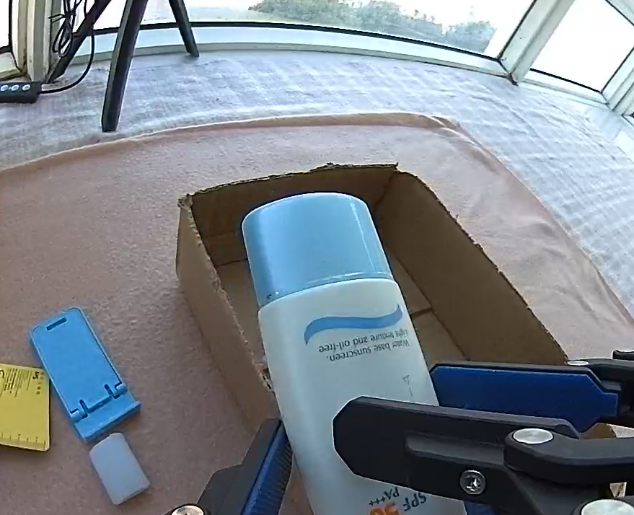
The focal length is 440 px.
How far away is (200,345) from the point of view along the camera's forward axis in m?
0.248

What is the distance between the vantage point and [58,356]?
0.694ft

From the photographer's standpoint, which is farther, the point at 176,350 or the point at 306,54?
the point at 306,54

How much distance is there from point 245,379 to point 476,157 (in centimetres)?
42.9

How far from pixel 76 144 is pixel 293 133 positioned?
0.673ft

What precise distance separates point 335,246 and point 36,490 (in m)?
0.190

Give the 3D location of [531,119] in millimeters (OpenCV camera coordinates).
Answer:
(387, -269, 732)

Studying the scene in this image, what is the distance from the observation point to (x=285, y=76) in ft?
1.706

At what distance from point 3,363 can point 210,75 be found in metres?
0.378

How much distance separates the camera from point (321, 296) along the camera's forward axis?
114mm

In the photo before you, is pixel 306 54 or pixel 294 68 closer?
pixel 294 68

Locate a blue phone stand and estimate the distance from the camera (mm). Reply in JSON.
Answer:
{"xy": [81, 375], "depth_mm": 209}

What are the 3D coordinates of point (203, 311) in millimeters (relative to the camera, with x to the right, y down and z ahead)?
(-62, 28, 232)

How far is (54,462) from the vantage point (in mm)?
178

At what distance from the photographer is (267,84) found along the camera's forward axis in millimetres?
491

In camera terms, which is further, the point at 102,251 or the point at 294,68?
the point at 294,68

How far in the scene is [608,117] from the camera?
1.129 metres

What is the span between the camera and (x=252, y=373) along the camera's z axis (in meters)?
0.187
